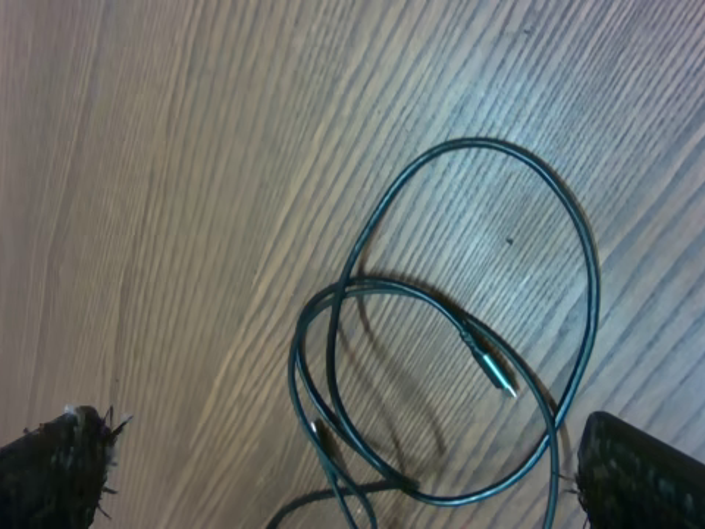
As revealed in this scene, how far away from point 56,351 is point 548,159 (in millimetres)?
483

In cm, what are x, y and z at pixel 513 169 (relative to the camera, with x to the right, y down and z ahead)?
(7.8, -4.6, 23.0)

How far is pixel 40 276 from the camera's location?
46.1cm

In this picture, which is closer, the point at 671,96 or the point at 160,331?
the point at 671,96

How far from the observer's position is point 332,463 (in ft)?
1.048

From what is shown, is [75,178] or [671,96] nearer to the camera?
[671,96]

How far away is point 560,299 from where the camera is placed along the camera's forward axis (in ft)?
0.760

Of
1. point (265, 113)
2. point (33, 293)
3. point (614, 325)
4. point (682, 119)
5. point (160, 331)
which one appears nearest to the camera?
point (682, 119)

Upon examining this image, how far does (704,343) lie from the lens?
0.206 metres

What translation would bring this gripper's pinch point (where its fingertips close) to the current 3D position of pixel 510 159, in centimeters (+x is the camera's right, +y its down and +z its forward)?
(7.7, -8.5, 13.5)

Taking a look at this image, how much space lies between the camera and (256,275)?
32.4 centimetres

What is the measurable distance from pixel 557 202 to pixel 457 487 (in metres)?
0.174

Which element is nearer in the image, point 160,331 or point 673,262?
point 673,262

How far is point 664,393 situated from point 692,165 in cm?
10.3

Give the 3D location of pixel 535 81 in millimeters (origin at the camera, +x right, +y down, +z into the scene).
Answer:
(84, -84, 218)

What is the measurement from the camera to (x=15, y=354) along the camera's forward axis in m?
0.518

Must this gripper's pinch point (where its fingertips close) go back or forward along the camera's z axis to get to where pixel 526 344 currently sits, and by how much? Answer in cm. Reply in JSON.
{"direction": "forward", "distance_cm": 14.9}

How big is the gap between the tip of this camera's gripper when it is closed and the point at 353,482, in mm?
249

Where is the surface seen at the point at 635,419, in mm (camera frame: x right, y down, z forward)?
(135, 74, 226)

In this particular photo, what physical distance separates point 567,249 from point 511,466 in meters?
0.124

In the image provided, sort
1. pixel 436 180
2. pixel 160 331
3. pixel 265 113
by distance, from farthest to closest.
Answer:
pixel 160 331
pixel 265 113
pixel 436 180

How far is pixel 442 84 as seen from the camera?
23.9 centimetres

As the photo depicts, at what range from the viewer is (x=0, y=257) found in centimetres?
49.3

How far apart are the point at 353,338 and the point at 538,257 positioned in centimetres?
12.0

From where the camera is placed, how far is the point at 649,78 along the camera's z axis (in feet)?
0.646

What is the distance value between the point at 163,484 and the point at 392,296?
305 mm

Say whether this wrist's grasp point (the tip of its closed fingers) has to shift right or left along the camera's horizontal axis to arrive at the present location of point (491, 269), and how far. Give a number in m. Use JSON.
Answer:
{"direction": "right", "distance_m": 0.072}
